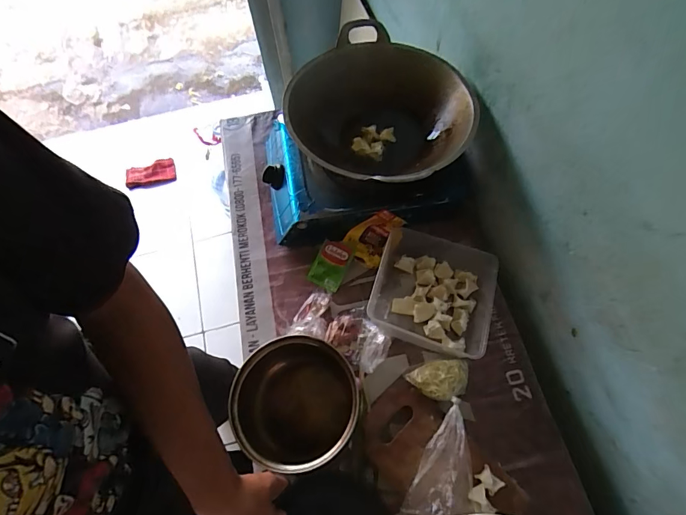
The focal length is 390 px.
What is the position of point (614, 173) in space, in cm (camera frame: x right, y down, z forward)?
(31.9, -9.9, 46.8)

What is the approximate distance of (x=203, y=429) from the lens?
42.4cm

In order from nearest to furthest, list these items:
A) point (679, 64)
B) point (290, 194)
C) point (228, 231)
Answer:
point (679, 64)
point (290, 194)
point (228, 231)

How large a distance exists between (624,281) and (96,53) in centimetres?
276.5

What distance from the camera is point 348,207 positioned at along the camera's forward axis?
718mm

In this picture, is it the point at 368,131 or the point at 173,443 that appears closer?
the point at 173,443

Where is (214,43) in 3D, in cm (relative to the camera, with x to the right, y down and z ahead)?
(-71.3, -118.1, 218.0)

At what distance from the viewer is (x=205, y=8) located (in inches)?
91.30

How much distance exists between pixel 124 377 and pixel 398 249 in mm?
499

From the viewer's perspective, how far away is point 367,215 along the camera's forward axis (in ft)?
2.373

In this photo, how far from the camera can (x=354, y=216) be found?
2.352ft

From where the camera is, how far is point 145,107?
2008 millimetres

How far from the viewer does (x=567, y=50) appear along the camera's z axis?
1.640ft

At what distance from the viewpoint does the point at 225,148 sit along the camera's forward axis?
92.4cm

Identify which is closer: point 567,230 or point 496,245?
point 567,230

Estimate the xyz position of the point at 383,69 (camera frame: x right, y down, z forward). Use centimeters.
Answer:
(7.9, -36.6, 77.3)

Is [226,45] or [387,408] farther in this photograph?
[226,45]

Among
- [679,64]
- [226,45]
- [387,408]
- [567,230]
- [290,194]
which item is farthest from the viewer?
[226,45]

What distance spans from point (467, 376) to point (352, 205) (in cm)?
35.5

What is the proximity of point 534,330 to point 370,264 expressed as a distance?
1.091 ft

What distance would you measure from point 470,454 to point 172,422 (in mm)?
421

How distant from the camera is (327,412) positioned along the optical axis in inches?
25.68

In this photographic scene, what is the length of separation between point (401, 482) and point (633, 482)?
330 mm
